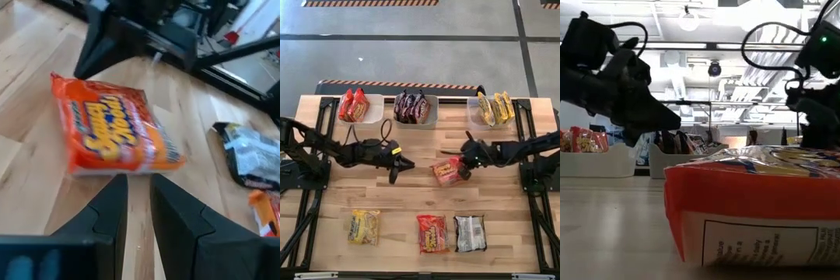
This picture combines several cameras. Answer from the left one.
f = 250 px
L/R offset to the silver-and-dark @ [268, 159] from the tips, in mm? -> right by 191 millimetres
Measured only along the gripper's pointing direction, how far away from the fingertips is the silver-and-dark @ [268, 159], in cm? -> 21.2 centimetres
